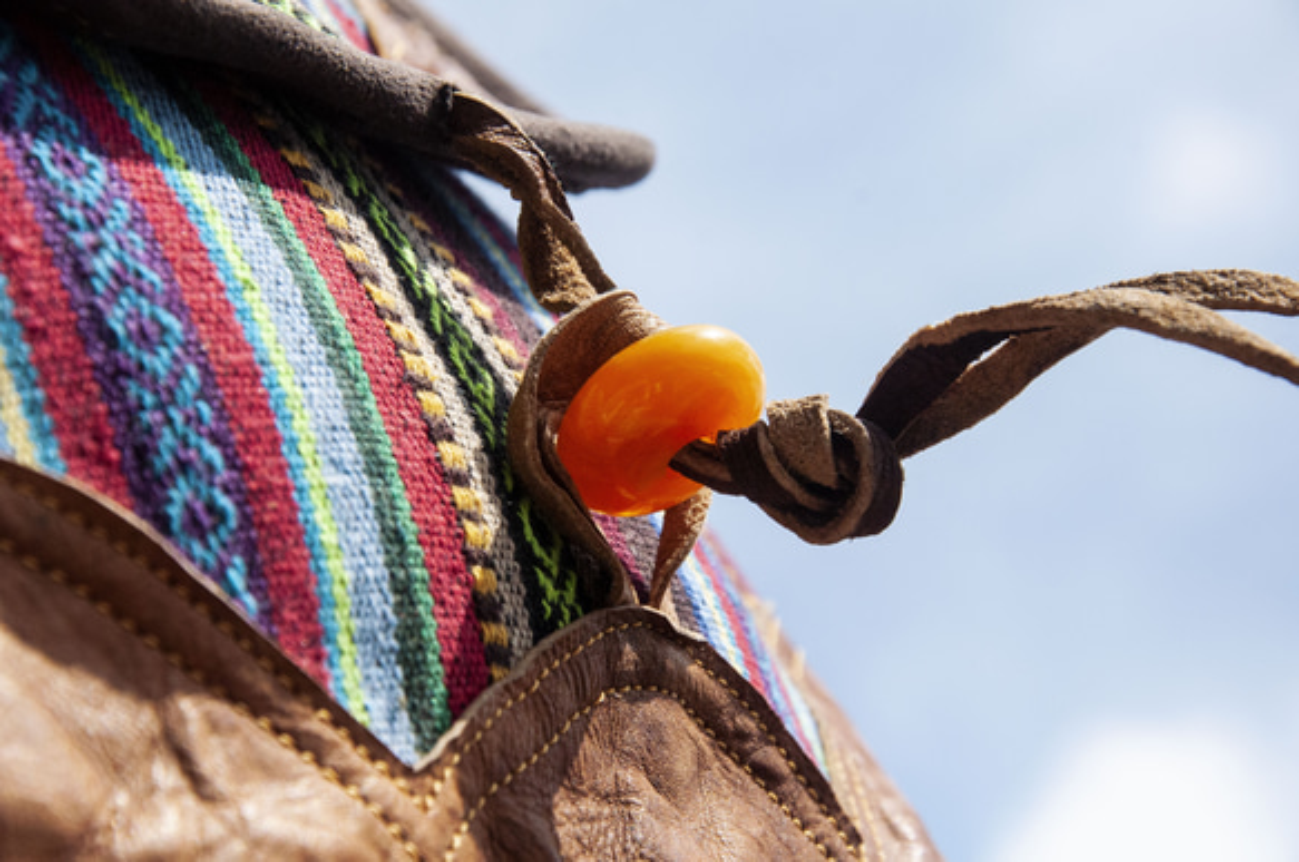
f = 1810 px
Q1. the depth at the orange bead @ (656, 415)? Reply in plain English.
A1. Looking through the camera, the orange bead @ (656, 415) is about 189 millimeters away.

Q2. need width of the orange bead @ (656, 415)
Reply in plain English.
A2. To fit around the orange bead @ (656, 415), the fingers should spread 23 millimeters.

